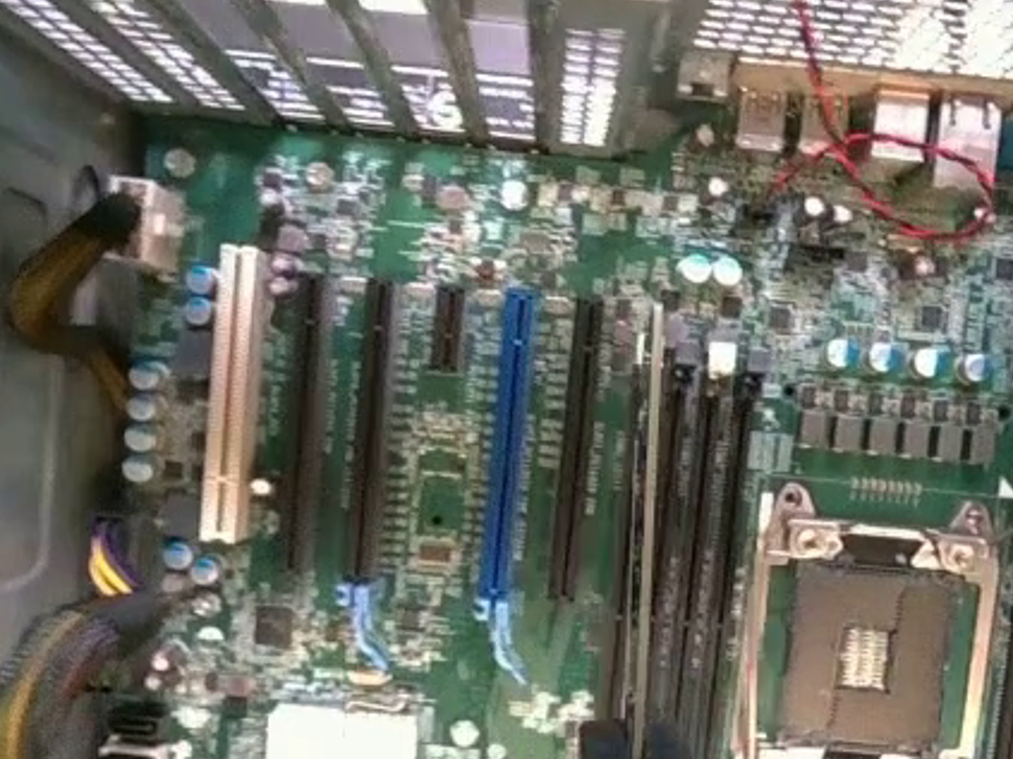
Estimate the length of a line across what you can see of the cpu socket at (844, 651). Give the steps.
True span ≈ 7.6 cm
Opposite edges: (743, 641), (984, 665)
Span in pixels = √((984 - 743)² + (665 - 641)²) = 242 px
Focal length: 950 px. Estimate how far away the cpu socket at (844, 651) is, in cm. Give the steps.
Distance from the camera = focal length × true span / span in pixels = 950 × 7.6 / 242 = 29.8 cm
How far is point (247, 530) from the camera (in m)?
0.282
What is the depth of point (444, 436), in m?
0.284
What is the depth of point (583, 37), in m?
0.190
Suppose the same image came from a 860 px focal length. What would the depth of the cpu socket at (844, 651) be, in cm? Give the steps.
Distance from the camera = focal length × true span / span in pixels = 860 × 7.6 / 242 = 27.0 cm
